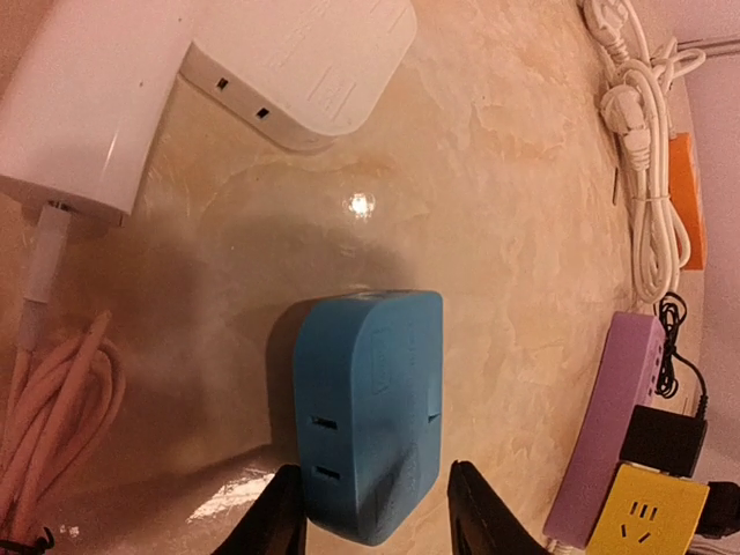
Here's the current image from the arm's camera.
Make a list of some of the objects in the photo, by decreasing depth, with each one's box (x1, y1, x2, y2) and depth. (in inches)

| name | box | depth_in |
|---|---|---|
| orange box | [669, 133, 708, 271] | 13.1 |
| black cable | [656, 293, 709, 420] | 9.7 |
| purple power strip | [543, 313, 665, 549] | 8.6 |
| white coiled power cord | [583, 0, 705, 304] | 8.1 |
| black power adapter | [621, 406, 706, 478] | 7.0 |
| yellow cube outlet | [587, 465, 709, 555] | 6.5 |
| white plastic adapter | [182, 0, 416, 150] | 3.6 |
| blue power adapter | [294, 291, 443, 546] | 3.5 |
| white plastic adapter | [0, 0, 202, 224] | 1.7 |

